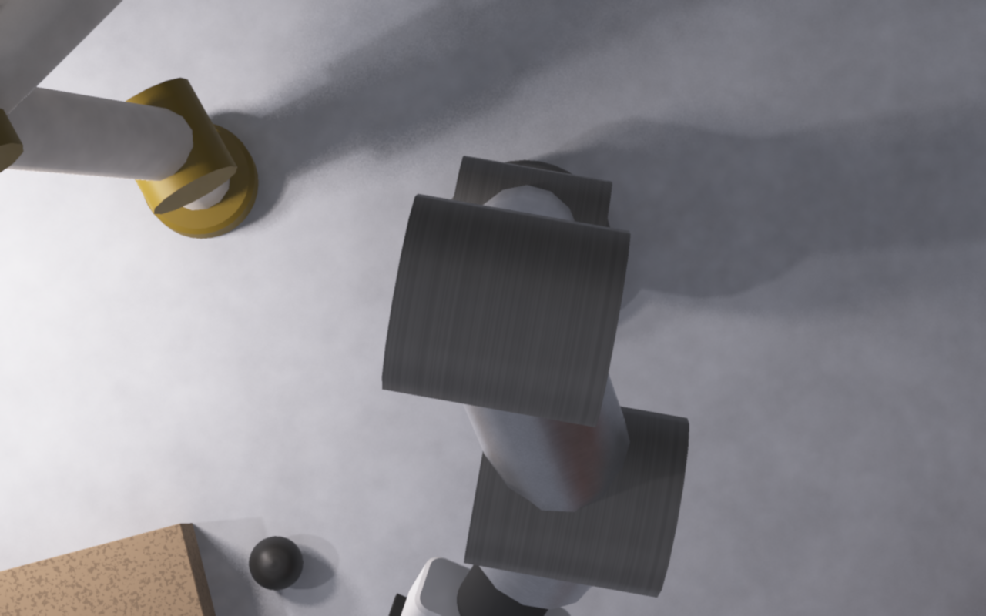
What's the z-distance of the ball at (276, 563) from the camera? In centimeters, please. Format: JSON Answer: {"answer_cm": 169}
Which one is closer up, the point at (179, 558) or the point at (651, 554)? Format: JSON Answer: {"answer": "point at (651, 554)"}
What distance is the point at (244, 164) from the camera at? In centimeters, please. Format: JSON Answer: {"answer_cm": 173}
